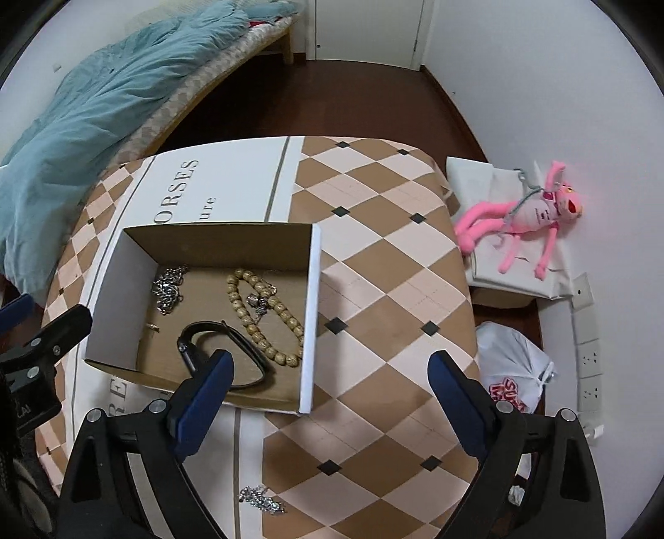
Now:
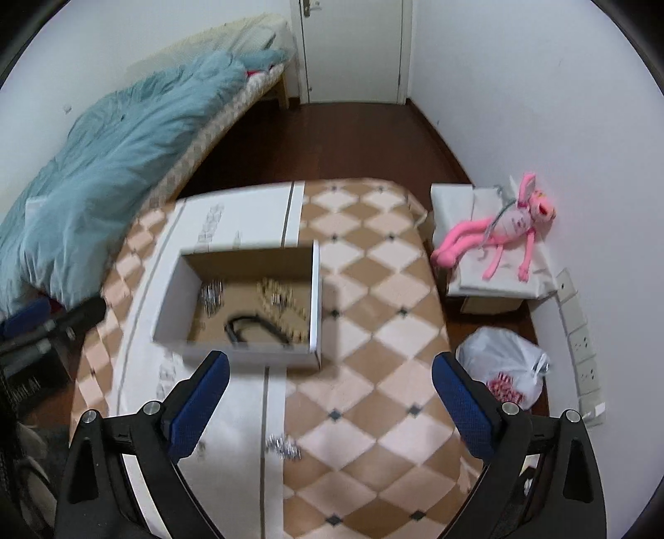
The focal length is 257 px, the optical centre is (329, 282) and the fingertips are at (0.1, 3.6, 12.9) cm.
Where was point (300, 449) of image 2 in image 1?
[282, 503]
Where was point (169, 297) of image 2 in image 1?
[106, 288]
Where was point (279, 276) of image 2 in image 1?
[262, 265]
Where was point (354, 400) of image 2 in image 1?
[356, 450]
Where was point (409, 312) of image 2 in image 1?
[437, 328]
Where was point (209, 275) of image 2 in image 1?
[166, 256]
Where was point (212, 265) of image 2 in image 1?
[171, 242]
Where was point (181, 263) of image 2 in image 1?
[125, 239]
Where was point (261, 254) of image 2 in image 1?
[238, 231]
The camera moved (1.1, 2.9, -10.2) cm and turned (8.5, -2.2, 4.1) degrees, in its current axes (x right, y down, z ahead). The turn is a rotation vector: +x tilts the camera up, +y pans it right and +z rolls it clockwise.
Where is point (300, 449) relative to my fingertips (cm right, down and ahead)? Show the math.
Same point in image 1: (282, 503)
Lens distortion: too large to triangulate
Estimated depth ~ 22.2 cm
Right of the camera ~ -3.1 cm
Down from the camera ~ 17.2 cm
Offset = (right, down, depth) - fingertips = (-3.1, 17.2, 22.2) - (0.1, 3.6, 12.9) = (-3.2, 13.6, 9.3) cm
Between the fingers? no
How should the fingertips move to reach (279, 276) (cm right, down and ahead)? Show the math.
Same point in image 1: (262, 265)
Lens distortion: small
Without the rotation = (262, 265) rotated by (-8.5, 2.2, -4.1) degrees = (273, 308)
Shift in y = 308 - 276 = 32 px
Pixels from centre = 308 - 282 = 26 px
Depth = (focal length * move down - pixels from centre * move ahead) / shift = (257 * 2.9 - 26 * (-10.2)) / 32 = (745.3 - (-265.2)) / 32 = 1010.5 / 32 = 31.6 cm
Right of the camera ~ -6.3 cm
Down from the camera ~ -0.7 cm
Offset = (right, down, depth) - fingertips = (-6.3, -0.7, 31.6) - (0.1, 3.6, 12.9) = (-6.4, -4.3, 18.7) cm
Between the fingers? no
